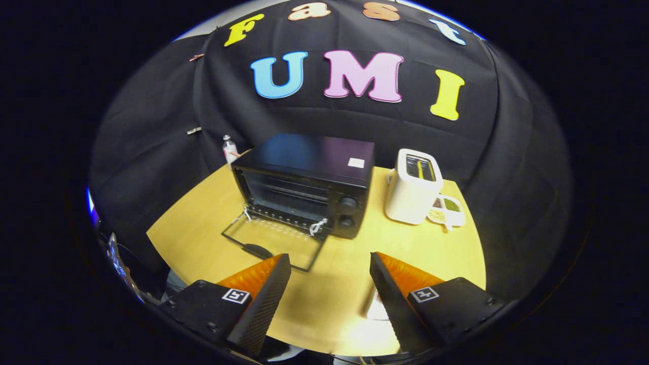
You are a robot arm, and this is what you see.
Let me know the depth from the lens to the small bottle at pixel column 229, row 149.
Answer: 24.3 inches.
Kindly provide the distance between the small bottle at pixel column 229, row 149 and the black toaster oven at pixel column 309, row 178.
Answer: 21.1 inches.
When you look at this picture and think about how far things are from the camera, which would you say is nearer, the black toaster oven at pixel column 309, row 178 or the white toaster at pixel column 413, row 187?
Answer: The black toaster oven.
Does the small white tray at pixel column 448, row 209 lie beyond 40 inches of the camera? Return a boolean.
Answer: False
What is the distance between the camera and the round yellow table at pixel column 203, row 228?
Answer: 16.4 inches.
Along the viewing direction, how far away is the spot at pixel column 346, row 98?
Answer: 25.9 inches.
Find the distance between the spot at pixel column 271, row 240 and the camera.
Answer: 15.5 inches.
